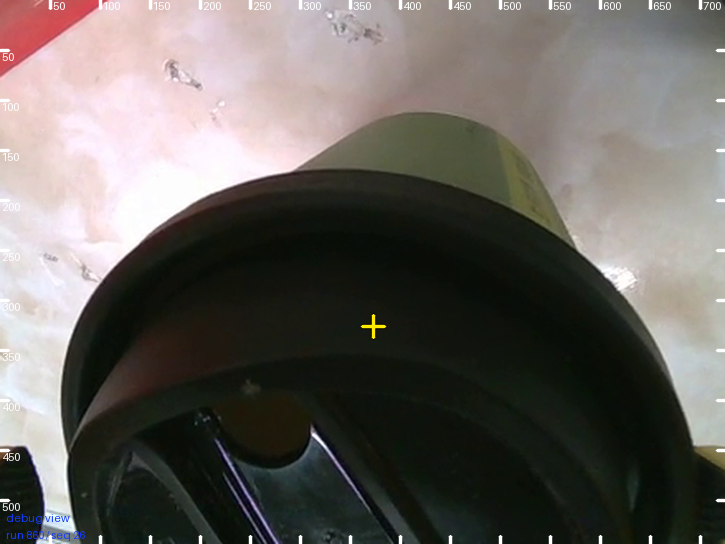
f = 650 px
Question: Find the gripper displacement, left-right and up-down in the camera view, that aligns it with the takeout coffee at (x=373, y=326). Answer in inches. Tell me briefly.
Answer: 0.1 inches to the right and 1.4 inches up.

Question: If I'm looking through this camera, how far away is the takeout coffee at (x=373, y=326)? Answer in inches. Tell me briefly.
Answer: 2.7 inches or so.

